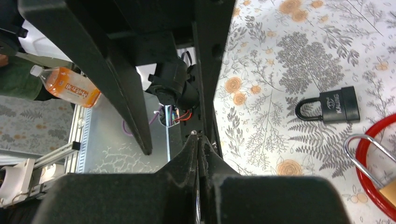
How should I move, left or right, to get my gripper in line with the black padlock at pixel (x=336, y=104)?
Right.
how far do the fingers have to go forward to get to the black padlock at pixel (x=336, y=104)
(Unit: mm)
~130 mm.
